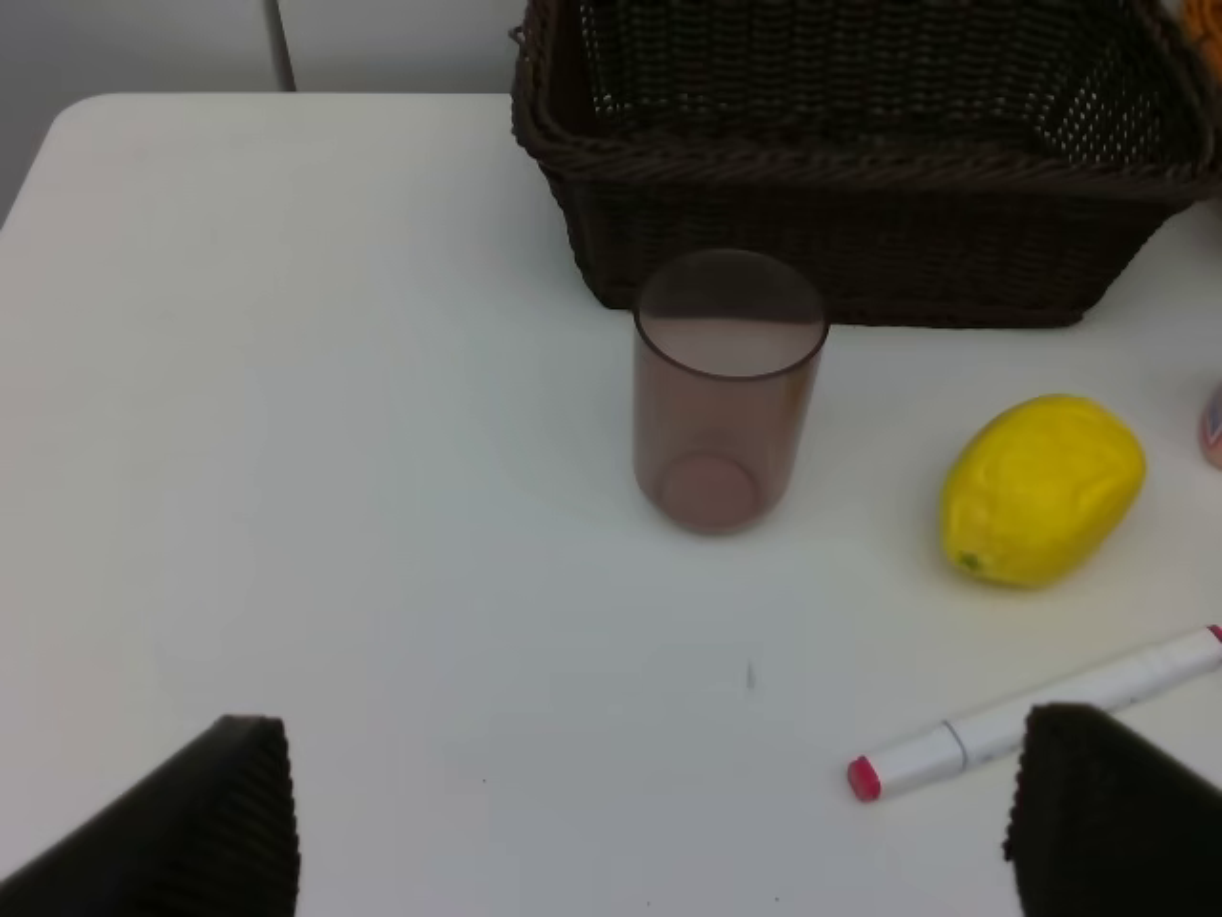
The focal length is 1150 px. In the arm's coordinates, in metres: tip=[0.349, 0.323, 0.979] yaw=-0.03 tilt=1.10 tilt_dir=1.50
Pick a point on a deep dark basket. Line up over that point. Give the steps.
Deep dark basket: pixel (860, 213)
Going straight down, the gripper lands: below the picture
Offset right in the picture ≈ 0.110 m
Offset up in the picture ≈ 0.322 m
Picture right, in the arm's axes = (cos(yaw), sin(yaw)) = (cos(-0.03), sin(-0.03)) = (1.000, -0.030)
Picture up, in the arm's axes = (-sin(yaw), cos(yaw)) = (0.030, 1.000)
Move = offset right × picture right + offset up × picture up = 0.110 × (1.000, -0.030) + 0.322 × (0.030, 1.000) = (0.120, 0.319) m
Goal = tip + move = (0.349, 0.323) + (0.120, 0.319) = (0.469, 0.642) m
Length of the move = √(0.120² + 0.319²) = 0.341 m
Already lined up (within 0.02 m)? 0.341 ≥ 0.02, so no
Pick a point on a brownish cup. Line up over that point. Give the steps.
Brownish cup: pixel (726, 392)
Going straight down, the gripper lands: below the picture
Offset right in the picture ≈ 0.046 m
Offset up in the picture ≈ 0.207 m
Picture right, in the arm's axes = (cos(yaw), sin(yaw)) = (cos(-0.03), sin(-0.03)) = (1.000, -0.030)
Picture up, in the arm's axes = (-sin(yaw), cos(yaw)) = (0.030, 1.000)
Move = offset right × picture right + offset up × picture up = 0.046 × (1.000, -0.030) + 0.207 × (0.030, 1.000) = (0.052, 0.206) m
Goal = tip + move = (0.349, 0.323) + (0.052, 0.206) = (0.401, 0.529) m
Length of the move = √(0.052² + 0.206²) = 0.212 m
Already lined up (within 0.02 m)? 0.212 ≥ 0.02, so no
